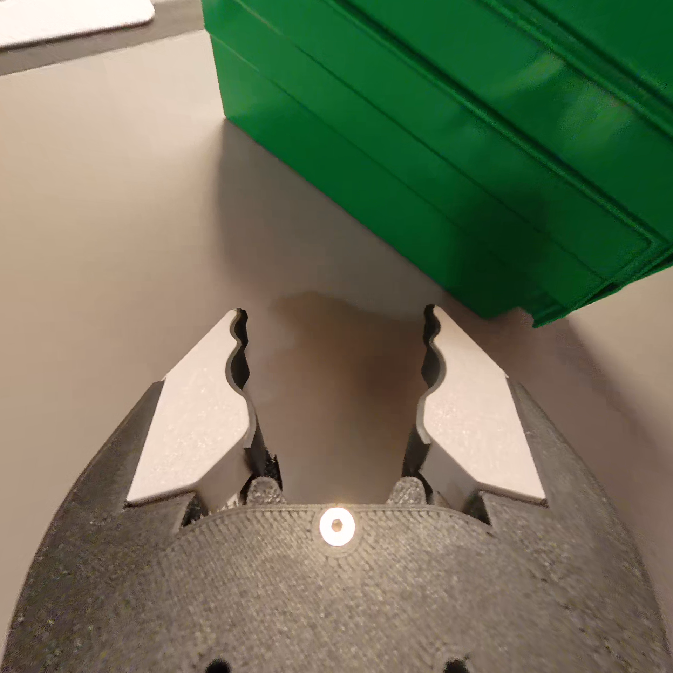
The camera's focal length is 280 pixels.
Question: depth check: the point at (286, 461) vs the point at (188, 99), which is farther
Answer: The point at (188, 99).

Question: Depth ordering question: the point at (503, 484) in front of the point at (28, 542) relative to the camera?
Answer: Yes.

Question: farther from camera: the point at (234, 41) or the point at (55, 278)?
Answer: The point at (234, 41).

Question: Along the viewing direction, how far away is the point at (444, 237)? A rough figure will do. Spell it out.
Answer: Eighteen centimetres.

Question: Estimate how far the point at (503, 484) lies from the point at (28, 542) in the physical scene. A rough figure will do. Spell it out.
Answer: Seventeen centimetres.

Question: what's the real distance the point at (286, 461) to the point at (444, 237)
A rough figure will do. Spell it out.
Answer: Sixteen centimetres.

